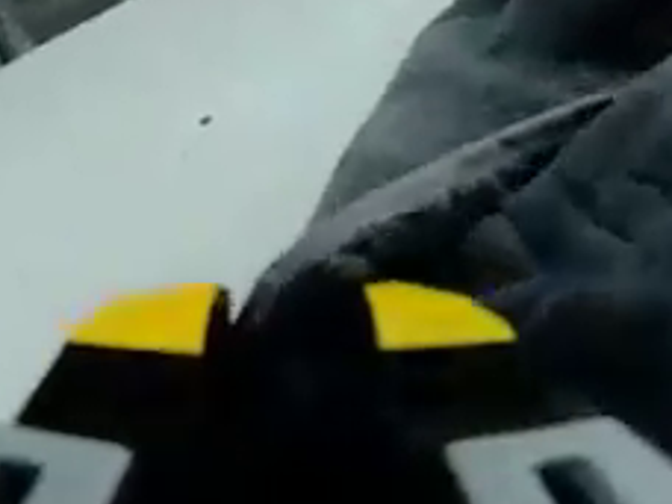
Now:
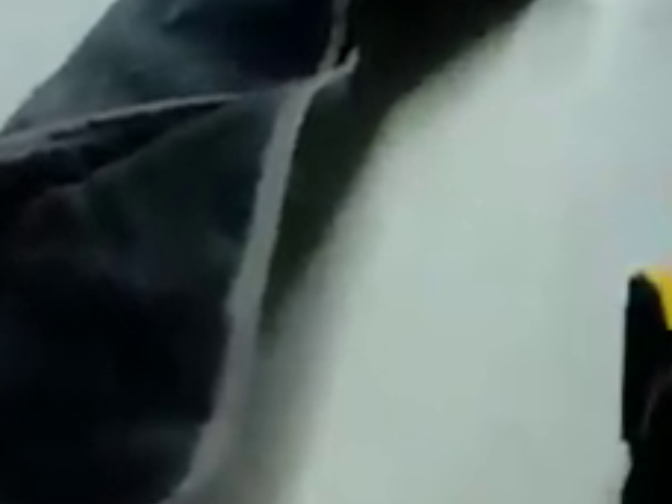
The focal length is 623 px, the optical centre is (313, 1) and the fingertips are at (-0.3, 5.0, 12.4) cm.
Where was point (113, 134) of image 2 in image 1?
[531, 148]
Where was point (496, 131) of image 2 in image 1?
out of view
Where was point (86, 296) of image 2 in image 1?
[565, 320]
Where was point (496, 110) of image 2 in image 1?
out of view
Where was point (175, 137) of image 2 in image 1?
[583, 140]
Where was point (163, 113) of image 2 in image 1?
[565, 118]
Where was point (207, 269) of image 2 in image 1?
out of view
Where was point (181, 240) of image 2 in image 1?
[642, 237]
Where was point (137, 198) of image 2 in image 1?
[575, 209]
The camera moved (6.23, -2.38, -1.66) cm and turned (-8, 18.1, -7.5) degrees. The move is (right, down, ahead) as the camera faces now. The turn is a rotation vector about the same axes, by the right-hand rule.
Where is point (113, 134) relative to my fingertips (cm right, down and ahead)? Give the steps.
Same point in image 1: (531, 148)
Lens distortion: too large to triangulate
Depth by eye ≈ 18.7 cm
Right of the camera ≈ -6.3 cm
Down from the camera ≈ 4.2 cm
Offset = (right, down, depth) - fingertips = (-6.3, 4.2, 18.7) - (-0.3, 5.0, 12.4) = (-6.0, -0.8, 6.3) cm
Is that point where the fingertips would close? no
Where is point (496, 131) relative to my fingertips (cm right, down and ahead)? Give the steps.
Same point in image 1: out of view, so can't triangulate
Depth by eye ≈ 25.2 cm
Right of the camera ≈ 7.8 cm
Down from the camera ≈ 5.5 cm
Offset = (right, down, depth) - fingertips = (7.8, 5.5, 25.2) - (-0.3, 5.0, 12.4) = (8.1, 0.5, 12.8) cm
Is that point where the fingertips would close? no
